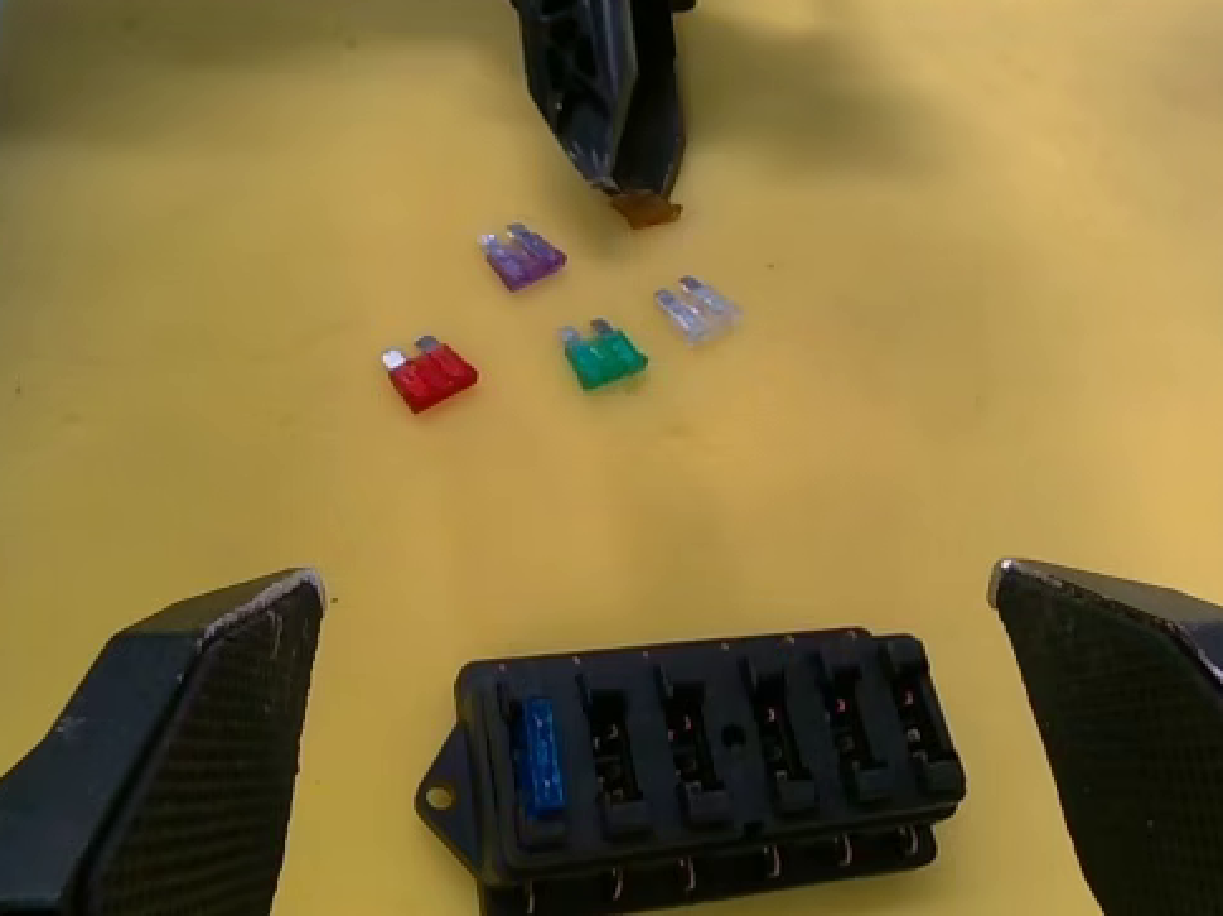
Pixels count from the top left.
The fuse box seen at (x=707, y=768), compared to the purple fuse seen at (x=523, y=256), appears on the right side in the image.
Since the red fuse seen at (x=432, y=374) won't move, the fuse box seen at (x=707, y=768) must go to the left in the image to meet it.
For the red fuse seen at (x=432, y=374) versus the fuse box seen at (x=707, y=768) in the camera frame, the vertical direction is up.
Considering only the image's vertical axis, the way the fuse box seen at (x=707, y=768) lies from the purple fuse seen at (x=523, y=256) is down.
